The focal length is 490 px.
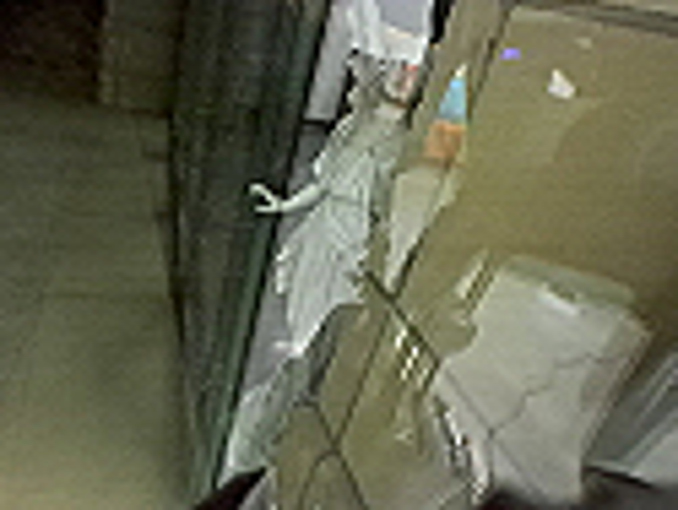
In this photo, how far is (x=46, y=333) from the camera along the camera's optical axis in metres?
1.440

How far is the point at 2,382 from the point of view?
1.255 m

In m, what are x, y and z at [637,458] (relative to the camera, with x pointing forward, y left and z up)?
(0.206, -0.129, -0.088)

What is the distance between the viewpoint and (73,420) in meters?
1.223

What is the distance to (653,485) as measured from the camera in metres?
0.195

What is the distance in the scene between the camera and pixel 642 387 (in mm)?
206

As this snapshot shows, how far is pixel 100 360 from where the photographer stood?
55.36 inches

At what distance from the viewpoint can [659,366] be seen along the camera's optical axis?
0.201 metres

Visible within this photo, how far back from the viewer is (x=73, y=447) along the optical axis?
3.811ft

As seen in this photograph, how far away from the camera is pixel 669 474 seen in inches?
7.74
